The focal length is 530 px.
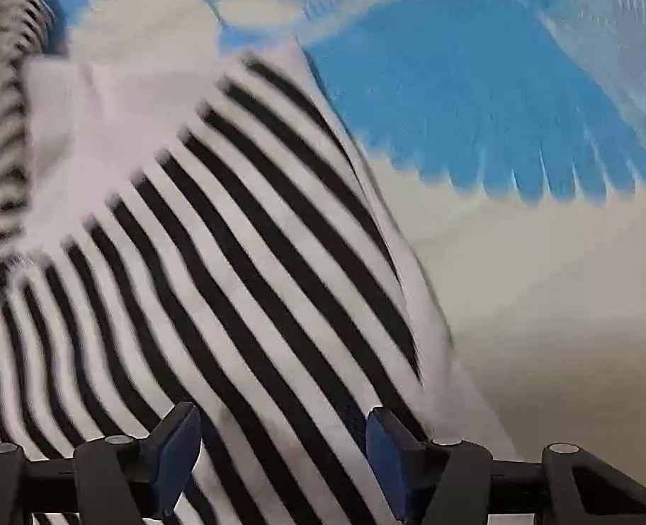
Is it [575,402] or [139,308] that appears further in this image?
[139,308]

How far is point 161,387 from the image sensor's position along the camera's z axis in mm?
210

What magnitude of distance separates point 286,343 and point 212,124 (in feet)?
0.375

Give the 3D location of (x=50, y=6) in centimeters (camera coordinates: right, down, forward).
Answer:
(-21.2, -20.9, 34.9)

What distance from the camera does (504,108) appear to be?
226mm

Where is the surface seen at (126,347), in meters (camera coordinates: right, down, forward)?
(-0.086, 0.037, 0.219)

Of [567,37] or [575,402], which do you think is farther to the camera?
[567,37]

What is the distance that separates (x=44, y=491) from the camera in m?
0.079

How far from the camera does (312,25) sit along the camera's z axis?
26.9cm

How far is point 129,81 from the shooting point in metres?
0.282

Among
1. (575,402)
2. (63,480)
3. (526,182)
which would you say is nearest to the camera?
(63,480)

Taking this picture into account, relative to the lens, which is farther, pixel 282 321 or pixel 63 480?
pixel 282 321

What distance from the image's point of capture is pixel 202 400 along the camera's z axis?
20.6cm

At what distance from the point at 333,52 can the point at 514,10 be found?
100 millimetres

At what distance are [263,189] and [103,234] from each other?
0.083 m

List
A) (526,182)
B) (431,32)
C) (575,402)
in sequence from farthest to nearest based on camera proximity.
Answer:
1. (431,32)
2. (526,182)
3. (575,402)

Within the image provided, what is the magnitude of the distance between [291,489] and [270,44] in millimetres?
219

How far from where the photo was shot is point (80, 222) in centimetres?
25.1

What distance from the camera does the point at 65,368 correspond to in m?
0.221

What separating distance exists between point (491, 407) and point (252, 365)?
0.309ft

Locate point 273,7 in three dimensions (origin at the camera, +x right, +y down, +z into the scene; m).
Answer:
(-0.027, -0.148, 0.281)

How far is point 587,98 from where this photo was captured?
0.219 meters

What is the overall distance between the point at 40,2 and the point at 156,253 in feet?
0.793
